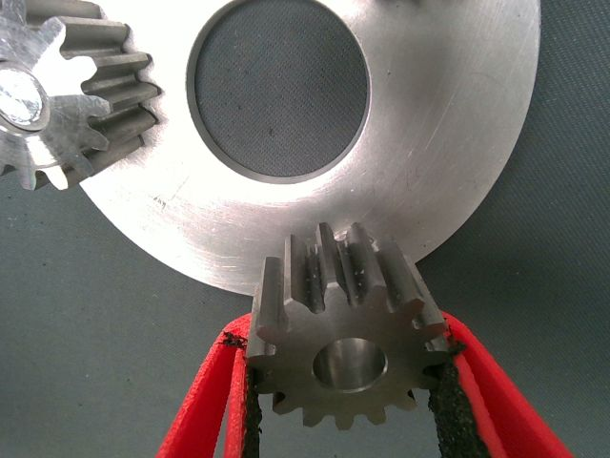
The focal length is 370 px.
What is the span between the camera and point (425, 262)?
132 mm

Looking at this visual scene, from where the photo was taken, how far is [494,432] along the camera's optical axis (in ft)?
0.212

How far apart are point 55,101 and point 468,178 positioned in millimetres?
109

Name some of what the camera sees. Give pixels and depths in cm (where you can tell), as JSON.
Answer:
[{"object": "round steel plate", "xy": [448, 143], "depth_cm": 10.7}, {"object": "smaller gear", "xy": [348, 339]}]

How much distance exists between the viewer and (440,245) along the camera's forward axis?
0.129 m

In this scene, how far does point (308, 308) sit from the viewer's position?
0.227 feet

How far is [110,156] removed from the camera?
0.293 feet

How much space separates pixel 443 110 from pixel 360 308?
65 mm

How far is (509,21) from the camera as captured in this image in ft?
0.305

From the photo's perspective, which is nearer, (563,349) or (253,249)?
(253,249)

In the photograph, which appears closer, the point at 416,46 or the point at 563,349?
the point at 416,46

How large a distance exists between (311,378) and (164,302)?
88 mm

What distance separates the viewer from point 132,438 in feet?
0.591

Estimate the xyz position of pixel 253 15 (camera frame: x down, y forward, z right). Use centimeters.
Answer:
(-5.6, 9.8, -1.6)

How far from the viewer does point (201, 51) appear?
0.335 feet

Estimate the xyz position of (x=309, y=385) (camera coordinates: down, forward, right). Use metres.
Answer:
(0.034, 0.077, 0.000)

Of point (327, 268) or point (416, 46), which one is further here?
point (416, 46)

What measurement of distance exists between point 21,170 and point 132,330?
0.087 m
